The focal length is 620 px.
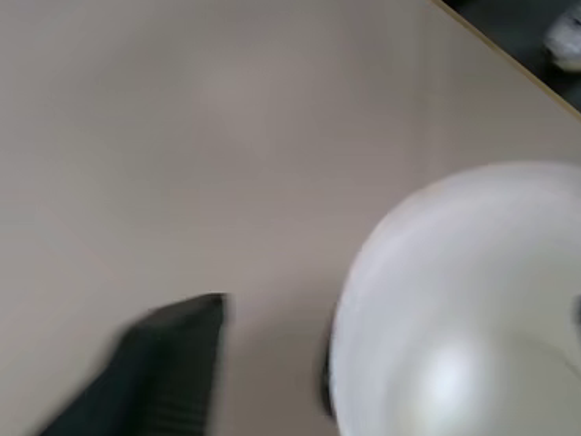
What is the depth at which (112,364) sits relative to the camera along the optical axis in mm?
76

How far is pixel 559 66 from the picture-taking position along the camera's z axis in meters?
0.972

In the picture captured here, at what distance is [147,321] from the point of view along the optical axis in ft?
0.286

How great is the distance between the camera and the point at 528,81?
0.950 feet

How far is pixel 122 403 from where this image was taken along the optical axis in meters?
0.069

